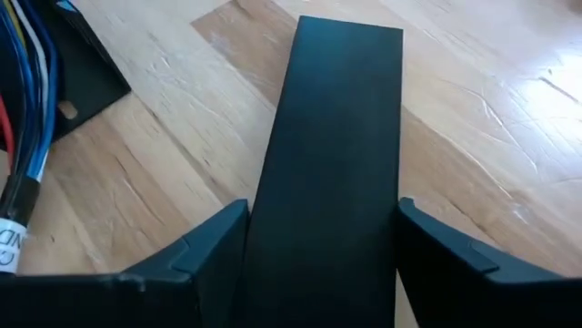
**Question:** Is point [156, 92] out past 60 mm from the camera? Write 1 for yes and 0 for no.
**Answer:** 1

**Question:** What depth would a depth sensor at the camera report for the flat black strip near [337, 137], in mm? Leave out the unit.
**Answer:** 107

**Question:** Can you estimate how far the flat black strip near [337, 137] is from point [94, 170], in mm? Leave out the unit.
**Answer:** 85

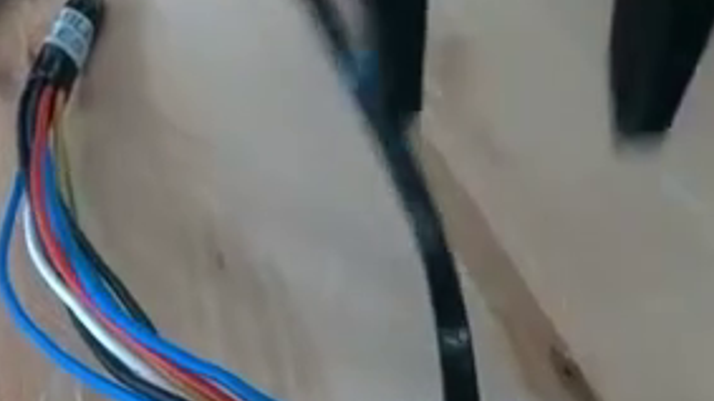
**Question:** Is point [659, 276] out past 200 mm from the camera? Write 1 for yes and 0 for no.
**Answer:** 0

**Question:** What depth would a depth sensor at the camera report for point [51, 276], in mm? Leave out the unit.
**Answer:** 187

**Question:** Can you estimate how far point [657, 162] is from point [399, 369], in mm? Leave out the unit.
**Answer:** 70

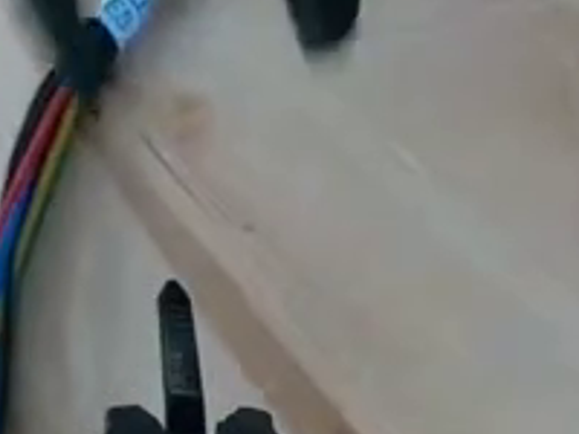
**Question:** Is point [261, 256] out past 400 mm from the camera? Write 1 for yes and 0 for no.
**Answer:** 0

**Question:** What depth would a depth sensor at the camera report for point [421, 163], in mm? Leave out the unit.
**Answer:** 193

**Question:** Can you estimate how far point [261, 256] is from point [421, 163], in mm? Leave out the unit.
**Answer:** 36

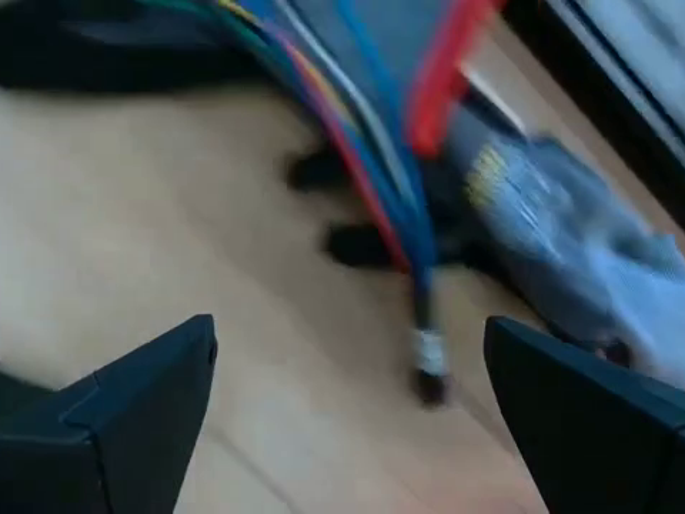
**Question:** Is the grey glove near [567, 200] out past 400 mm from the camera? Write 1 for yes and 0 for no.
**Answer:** 0

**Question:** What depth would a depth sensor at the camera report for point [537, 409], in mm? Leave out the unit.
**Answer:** 88

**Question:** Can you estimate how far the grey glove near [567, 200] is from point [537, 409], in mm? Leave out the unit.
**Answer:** 124

